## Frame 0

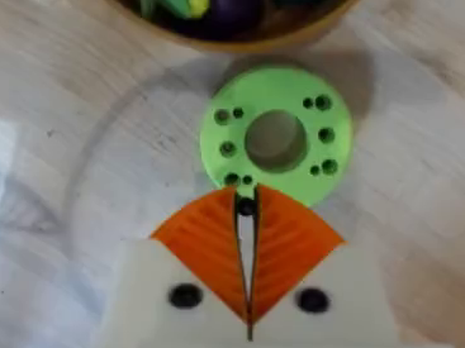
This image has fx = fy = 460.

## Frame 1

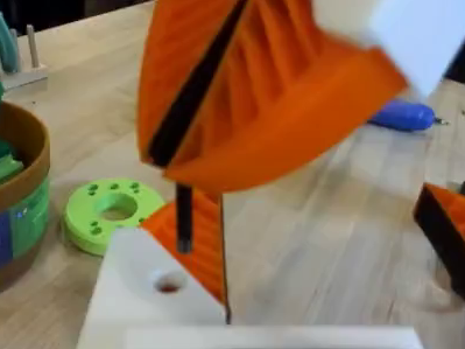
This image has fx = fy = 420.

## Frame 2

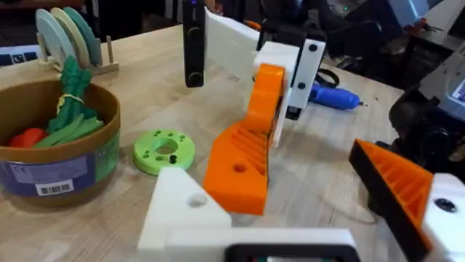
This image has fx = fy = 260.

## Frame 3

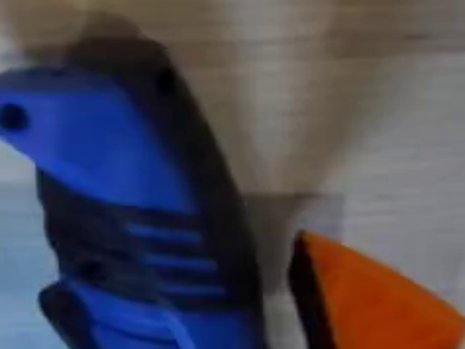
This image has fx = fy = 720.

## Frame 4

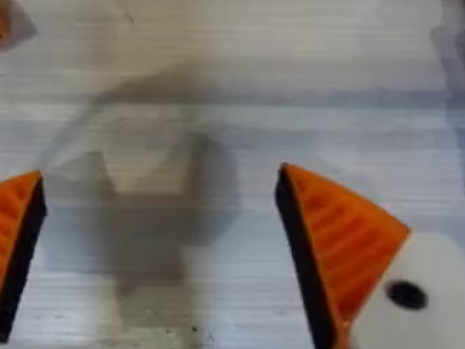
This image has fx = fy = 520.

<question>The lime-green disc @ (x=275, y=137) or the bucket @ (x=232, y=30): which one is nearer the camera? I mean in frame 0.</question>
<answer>bucket</answer>
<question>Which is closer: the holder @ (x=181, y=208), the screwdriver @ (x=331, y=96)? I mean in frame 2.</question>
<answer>holder</answer>
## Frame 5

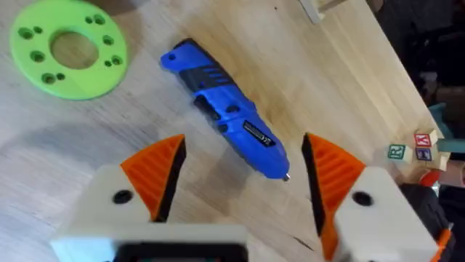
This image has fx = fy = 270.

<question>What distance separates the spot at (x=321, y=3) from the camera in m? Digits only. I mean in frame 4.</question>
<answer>0.286</answer>
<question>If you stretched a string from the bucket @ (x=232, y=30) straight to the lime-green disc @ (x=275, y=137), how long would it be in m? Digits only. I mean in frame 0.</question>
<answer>0.097</answer>
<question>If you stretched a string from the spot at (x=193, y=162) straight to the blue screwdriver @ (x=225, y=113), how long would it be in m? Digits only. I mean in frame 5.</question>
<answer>0.073</answer>
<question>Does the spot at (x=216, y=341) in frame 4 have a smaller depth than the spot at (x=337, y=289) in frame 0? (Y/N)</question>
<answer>N</answer>
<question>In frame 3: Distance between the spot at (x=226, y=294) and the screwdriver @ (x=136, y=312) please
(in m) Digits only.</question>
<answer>0.023</answer>
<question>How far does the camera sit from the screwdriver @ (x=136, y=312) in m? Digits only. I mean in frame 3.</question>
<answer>0.178</answer>
